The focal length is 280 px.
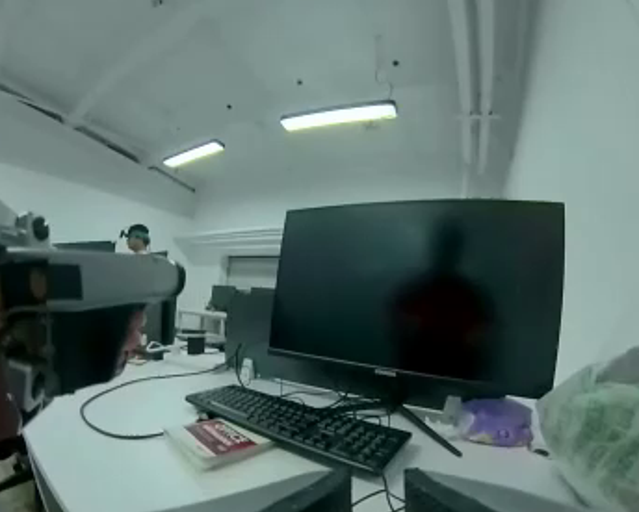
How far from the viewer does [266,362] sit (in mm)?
784

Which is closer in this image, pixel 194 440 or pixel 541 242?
pixel 194 440

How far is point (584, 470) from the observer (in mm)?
149

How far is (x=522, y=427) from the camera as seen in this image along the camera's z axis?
1.227 ft

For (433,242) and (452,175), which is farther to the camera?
(452,175)

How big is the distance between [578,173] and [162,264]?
1302mm

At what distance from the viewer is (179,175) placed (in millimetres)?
5520

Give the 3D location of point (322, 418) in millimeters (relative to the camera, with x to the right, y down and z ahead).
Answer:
(-4, 284, 442)

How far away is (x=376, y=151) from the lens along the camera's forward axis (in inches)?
158.04

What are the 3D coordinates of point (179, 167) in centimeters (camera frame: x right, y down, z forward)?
(-263.3, -172.3, 532.4)

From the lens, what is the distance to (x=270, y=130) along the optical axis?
4102 mm

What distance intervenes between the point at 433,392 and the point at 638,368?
0.442 metres

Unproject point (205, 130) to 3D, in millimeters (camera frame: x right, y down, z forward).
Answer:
(-1727, -1917, 4262)

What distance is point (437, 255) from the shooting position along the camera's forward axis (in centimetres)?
52.0

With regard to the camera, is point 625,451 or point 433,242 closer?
point 625,451

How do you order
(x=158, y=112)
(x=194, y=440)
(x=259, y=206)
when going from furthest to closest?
1. (x=259, y=206)
2. (x=158, y=112)
3. (x=194, y=440)

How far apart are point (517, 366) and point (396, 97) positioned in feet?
11.069

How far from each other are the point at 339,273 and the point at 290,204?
13.578 ft

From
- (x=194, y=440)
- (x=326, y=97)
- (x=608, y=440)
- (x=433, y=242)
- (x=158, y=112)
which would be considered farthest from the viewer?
(x=158, y=112)

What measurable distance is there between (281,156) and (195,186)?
227.5 centimetres

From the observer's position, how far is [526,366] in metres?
0.378

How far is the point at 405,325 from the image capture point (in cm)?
51.7

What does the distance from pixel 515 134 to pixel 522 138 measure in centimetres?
48.6
